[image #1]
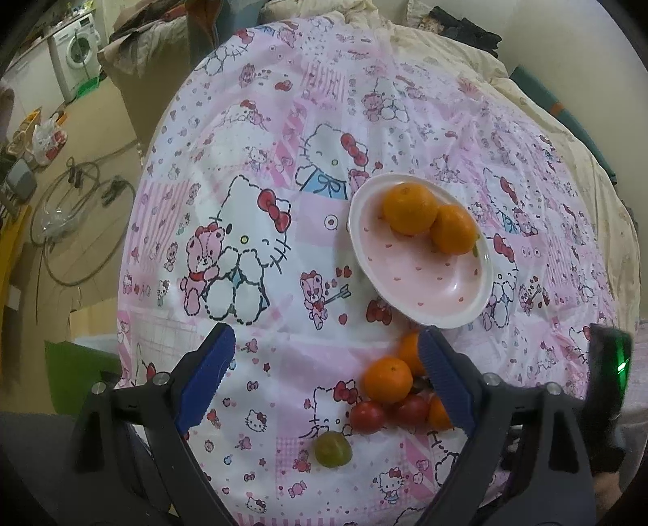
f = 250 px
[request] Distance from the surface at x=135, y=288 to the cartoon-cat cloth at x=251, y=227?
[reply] 154 mm.
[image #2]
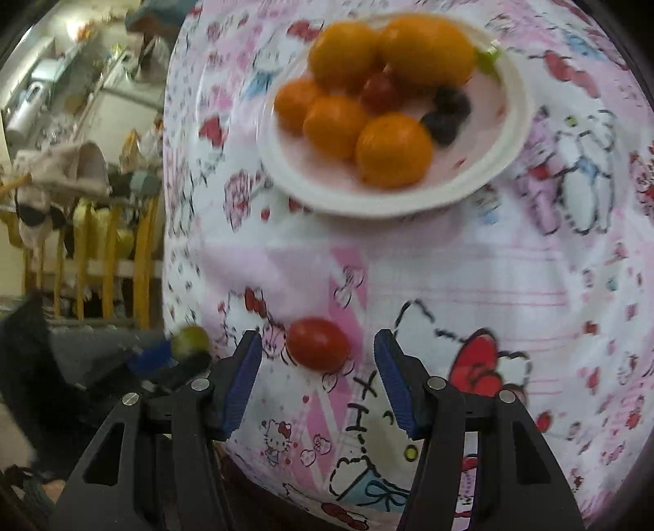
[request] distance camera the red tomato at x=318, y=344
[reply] 138 mm.
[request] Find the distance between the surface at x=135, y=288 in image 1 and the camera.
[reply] 213 mm.
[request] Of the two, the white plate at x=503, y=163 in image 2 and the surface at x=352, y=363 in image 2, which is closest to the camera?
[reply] The white plate at x=503, y=163 in image 2.
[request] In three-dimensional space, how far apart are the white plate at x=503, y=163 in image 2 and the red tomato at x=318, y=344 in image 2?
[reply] 136 mm.
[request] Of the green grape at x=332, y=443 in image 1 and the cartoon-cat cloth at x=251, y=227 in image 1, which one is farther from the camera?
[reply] The cartoon-cat cloth.
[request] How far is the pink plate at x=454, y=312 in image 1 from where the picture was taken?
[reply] 239 mm.
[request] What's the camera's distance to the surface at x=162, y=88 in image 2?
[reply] 1680 mm.
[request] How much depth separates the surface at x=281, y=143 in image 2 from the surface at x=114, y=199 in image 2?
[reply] 870 mm.
